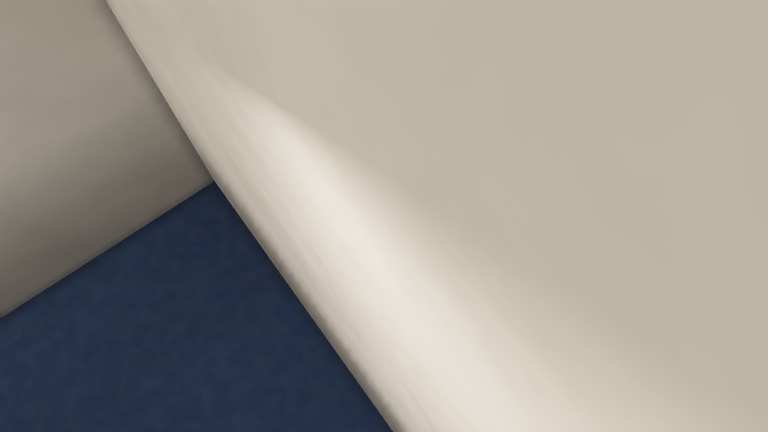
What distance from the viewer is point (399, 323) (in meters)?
0.478

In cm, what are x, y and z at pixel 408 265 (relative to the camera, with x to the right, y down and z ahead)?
(1.2, 2.5, 33.1)

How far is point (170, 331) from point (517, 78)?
187.9 centimetres

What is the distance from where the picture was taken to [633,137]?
0.112 meters

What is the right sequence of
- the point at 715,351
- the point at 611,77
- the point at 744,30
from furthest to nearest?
1. the point at 715,351
2. the point at 611,77
3. the point at 744,30

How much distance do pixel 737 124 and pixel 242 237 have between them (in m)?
1.933

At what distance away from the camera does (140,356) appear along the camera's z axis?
6.048 ft

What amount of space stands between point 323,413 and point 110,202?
2.640ft

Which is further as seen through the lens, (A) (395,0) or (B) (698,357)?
(A) (395,0)

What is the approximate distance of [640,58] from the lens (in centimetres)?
9.9

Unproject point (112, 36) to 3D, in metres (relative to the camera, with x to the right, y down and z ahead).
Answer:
(-0.537, -0.355, 1.308)

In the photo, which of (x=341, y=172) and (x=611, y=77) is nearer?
(x=611, y=77)

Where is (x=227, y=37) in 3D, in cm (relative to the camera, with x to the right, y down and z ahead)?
(-9.1, -10.4, 38.4)

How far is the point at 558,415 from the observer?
0.259m

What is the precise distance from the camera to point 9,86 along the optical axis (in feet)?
4.090

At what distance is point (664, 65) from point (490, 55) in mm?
47

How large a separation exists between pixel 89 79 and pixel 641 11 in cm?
144.4

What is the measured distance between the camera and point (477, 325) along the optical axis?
0.284 m

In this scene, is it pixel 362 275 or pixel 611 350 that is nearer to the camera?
pixel 611 350

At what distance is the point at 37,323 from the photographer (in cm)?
187.4

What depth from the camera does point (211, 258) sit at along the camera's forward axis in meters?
1.942

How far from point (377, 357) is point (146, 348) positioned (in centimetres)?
124.9

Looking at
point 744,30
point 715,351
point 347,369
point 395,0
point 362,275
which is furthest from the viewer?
point 347,369
